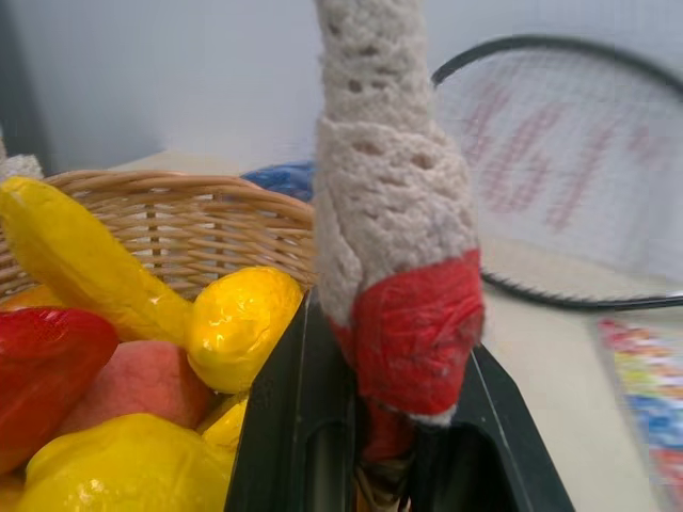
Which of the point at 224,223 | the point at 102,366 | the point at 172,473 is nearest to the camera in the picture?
the point at 172,473

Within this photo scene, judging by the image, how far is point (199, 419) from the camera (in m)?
0.178

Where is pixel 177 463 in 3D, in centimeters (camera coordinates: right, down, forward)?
(-4.5, 5.9, 11.8)

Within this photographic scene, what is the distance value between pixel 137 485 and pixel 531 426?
3.92 inches

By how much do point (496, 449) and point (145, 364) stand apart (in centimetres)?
15.2

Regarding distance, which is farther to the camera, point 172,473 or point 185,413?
point 185,413

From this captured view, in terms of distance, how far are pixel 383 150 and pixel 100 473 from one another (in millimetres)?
111

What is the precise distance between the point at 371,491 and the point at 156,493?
0.072 meters

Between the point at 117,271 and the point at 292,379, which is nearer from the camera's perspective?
the point at 292,379

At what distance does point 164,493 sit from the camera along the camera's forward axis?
0.110 m

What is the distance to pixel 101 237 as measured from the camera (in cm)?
17.9

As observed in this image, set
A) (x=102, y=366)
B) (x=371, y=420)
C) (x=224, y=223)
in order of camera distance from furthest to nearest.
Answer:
(x=224, y=223)
(x=102, y=366)
(x=371, y=420)

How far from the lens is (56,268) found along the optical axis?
16.8 centimetres

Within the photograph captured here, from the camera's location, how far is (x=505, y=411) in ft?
0.205

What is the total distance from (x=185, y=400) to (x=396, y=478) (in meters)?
0.133

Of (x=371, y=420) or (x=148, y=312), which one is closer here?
(x=371, y=420)

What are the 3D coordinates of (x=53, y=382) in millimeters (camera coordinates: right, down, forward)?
(-93, 42, 138)

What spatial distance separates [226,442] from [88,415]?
0.169 feet

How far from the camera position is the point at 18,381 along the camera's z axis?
128mm

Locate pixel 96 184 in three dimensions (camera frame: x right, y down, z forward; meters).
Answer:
(-0.121, -0.036, 0.212)

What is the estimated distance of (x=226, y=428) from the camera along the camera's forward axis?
16.0 centimetres

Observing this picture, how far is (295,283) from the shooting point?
0.191 metres

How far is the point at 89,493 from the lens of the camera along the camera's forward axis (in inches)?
4.10
